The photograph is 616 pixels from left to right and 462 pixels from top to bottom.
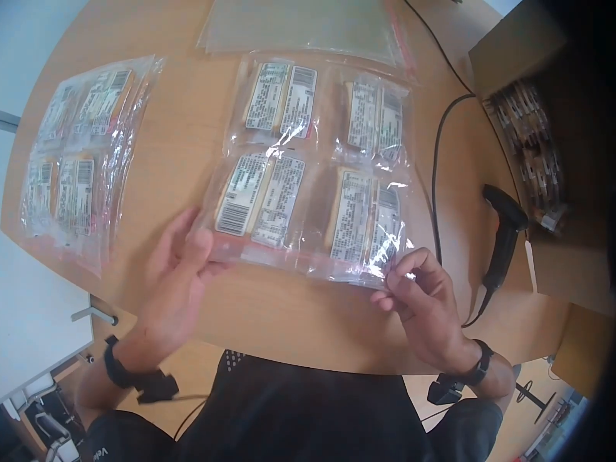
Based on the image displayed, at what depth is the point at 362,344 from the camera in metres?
0.300

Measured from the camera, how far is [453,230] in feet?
0.986

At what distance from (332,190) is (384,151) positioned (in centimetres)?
9.1

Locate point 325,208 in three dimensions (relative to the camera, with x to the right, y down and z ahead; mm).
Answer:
(19, -24, 262)

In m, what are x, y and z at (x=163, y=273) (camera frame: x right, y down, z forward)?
(-0.146, 0.044, 0.206)

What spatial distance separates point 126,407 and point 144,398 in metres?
0.040

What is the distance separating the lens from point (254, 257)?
0.762 feet

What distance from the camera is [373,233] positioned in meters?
0.252

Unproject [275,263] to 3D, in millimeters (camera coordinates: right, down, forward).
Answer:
(-32, 32, 235)

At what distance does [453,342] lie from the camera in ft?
0.657

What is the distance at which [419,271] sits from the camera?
0.823 ft

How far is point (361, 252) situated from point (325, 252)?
39 millimetres

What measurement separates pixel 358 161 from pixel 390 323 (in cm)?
22.6

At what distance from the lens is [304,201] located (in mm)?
262

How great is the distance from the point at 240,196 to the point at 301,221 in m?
0.070

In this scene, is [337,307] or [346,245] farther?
[337,307]

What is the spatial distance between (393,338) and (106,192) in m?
0.449

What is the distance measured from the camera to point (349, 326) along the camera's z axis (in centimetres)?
29.8

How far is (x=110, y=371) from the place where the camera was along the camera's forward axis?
0.166 meters
